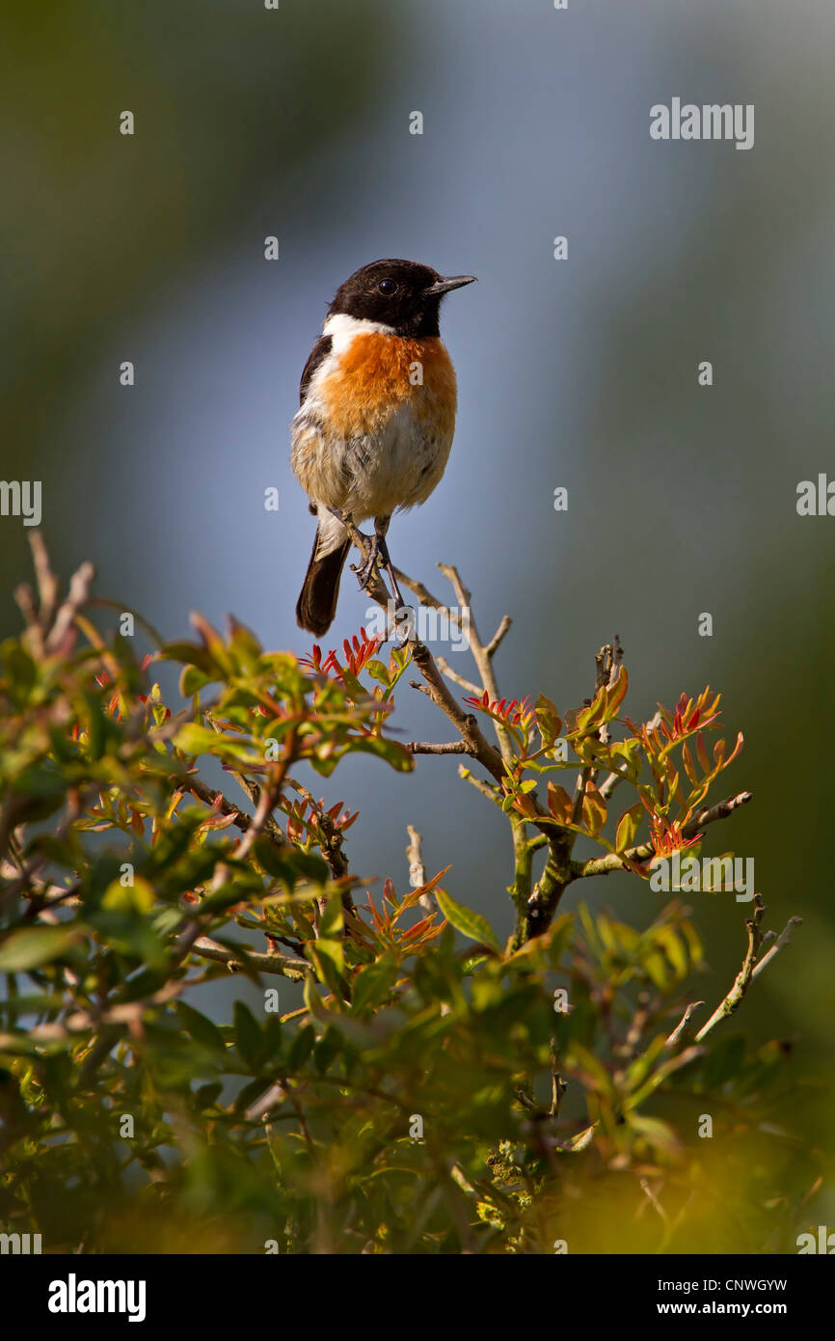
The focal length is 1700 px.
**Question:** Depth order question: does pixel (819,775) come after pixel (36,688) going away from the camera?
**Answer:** yes

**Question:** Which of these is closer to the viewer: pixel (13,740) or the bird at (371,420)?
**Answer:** pixel (13,740)

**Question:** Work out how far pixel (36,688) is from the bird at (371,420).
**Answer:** 30.6 cm

